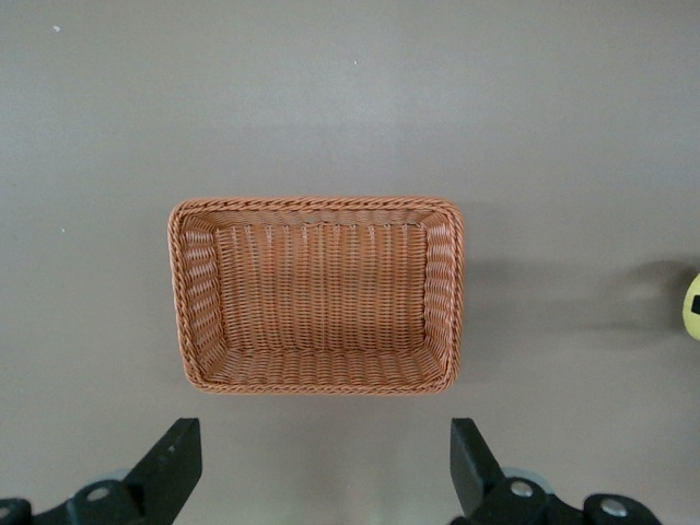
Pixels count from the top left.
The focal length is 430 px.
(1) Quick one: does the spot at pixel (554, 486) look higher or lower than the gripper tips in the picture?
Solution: Lower
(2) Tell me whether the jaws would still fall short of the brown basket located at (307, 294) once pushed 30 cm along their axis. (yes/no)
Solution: Yes
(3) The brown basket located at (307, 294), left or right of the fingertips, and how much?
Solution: 5 cm to the left
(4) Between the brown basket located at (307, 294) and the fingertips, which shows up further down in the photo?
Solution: The fingertips
